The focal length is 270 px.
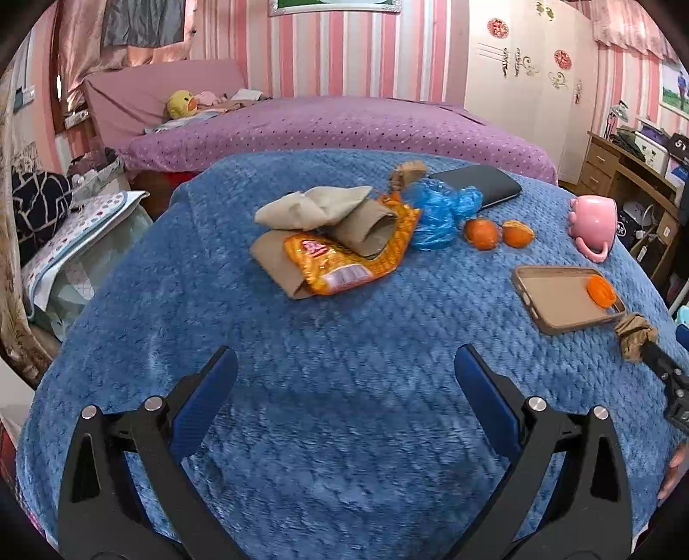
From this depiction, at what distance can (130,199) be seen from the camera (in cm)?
46.3

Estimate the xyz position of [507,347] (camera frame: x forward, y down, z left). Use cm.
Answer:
(15.2, 5.0, -11.1)

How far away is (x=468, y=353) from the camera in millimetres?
95

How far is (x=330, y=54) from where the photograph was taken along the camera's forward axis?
2032 mm

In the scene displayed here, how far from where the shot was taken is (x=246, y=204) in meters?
0.28

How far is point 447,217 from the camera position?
220mm

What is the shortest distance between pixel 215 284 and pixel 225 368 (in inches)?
4.39

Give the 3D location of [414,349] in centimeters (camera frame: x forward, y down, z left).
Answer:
(15.6, 4.6, -4.3)

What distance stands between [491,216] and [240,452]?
336 millimetres

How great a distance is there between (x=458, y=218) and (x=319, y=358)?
0.583ft

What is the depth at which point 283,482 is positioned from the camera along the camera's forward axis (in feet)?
0.30

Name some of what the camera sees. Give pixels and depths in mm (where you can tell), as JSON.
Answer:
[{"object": "orange snack wrapper", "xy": [344, 262], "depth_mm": 179}, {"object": "blue plastic bag", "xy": [439, 211], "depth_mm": 218}, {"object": "black phone", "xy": [478, 183]}]

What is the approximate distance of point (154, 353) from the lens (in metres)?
0.13

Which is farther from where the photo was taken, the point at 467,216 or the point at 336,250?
the point at 467,216

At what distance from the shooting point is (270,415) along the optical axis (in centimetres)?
11.6

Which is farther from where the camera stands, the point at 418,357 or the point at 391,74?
the point at 391,74

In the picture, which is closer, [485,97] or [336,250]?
[336,250]

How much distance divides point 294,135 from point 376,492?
1.00 m
